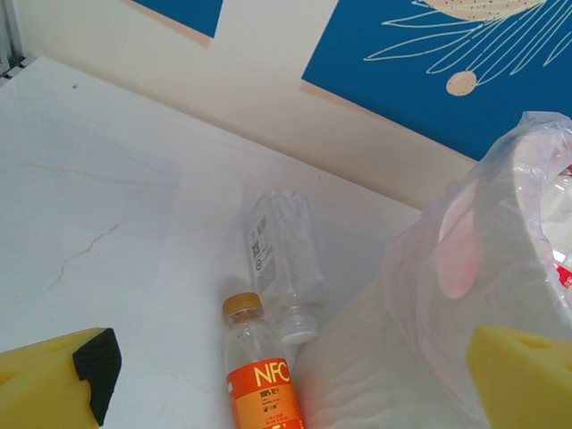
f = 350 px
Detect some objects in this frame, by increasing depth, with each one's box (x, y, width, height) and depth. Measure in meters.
white trash bin: [296, 113, 276, 316], 0.160 m
clear plastic bottle: [223, 292, 81, 137], 0.296 m
clear plastic bottle: [247, 190, 80, 155], 0.356 m
blue poster: [303, 0, 269, 160], 0.440 m

